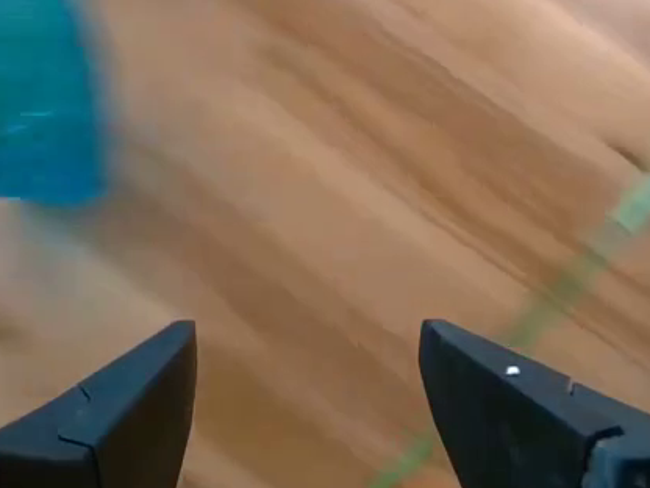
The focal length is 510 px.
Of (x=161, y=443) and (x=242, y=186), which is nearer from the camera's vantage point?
(x=161, y=443)

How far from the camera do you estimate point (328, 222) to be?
230 millimetres

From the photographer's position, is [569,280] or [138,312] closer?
[138,312]

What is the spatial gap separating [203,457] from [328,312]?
81 mm

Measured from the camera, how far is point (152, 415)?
0.073m

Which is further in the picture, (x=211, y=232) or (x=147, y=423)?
(x=211, y=232)

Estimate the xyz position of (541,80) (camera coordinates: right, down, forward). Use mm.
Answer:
(101, -77, 254)

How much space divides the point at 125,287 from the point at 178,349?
14.2 cm

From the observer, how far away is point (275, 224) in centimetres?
22.7

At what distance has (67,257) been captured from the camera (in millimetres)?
212

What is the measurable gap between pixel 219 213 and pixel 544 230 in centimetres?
14.7

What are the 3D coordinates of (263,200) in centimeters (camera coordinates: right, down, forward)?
(-2.8, -1.9, 22.8)

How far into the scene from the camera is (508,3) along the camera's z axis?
0.848 feet

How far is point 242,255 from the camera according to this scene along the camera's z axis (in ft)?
0.731

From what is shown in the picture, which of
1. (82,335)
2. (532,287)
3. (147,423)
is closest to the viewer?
(147,423)

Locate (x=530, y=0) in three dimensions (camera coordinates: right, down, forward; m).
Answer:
(0.098, -0.118, 0.260)

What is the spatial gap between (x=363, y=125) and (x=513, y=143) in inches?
2.76

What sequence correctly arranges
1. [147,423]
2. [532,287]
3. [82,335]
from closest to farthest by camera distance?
[147,423] < [82,335] < [532,287]

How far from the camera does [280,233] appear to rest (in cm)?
22.6

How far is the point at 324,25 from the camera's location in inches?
9.62

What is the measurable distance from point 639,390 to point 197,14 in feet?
0.860

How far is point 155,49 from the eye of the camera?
0.232m
